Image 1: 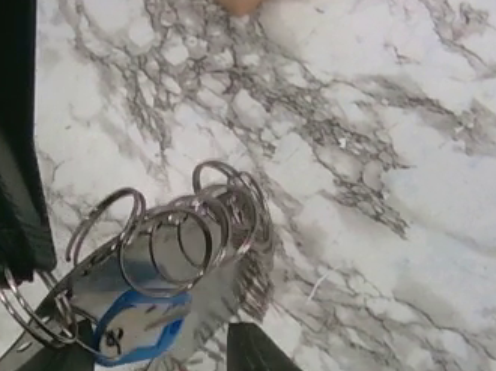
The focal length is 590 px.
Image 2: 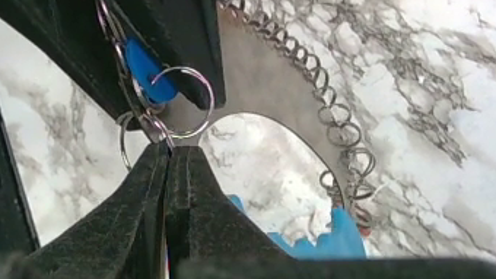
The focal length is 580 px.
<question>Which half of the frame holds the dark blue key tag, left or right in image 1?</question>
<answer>left</answer>
